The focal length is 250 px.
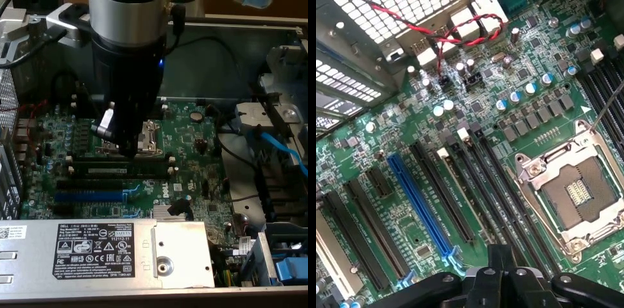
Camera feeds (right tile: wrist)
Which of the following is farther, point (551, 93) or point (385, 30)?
point (551, 93)

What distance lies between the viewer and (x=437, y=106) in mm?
200

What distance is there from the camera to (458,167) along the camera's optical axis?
0.677 ft

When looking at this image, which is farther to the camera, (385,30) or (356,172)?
(356,172)

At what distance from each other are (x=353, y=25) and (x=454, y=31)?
67 mm

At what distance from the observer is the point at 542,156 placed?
199mm

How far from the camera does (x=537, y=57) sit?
203mm

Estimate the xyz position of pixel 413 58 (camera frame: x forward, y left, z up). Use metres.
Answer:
(0.204, 0.045, 0.077)

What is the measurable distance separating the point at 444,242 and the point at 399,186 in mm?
58

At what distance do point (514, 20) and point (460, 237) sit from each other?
7.19 inches

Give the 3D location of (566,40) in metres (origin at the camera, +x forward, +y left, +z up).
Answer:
(0.201, -0.078, 0.092)

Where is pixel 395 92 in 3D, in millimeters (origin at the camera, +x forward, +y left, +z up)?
(209, 61, 50)

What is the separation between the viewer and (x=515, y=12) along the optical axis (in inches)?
7.96

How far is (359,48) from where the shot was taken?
0.16m

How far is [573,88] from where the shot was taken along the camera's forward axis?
0.20 m

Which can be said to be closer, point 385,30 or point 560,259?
point 385,30

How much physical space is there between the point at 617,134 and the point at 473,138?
115 millimetres

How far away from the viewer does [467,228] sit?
207 millimetres

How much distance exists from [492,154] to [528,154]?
30mm

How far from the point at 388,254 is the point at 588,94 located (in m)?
0.21

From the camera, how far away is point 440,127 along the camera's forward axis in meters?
0.21
